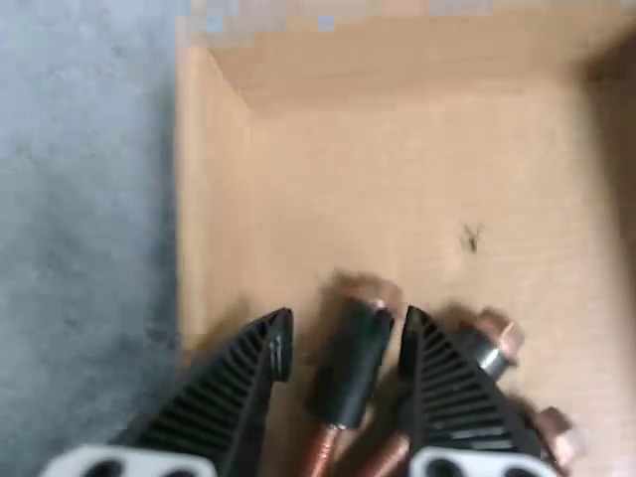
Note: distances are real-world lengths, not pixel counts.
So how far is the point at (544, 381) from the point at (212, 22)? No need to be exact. About 19 cm
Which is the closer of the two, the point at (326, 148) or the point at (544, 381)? The point at (544, 381)
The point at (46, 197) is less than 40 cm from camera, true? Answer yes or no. Yes
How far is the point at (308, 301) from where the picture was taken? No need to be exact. About 16 cm
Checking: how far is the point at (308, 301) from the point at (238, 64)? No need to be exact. About 9 cm
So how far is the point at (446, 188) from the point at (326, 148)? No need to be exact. About 5 cm
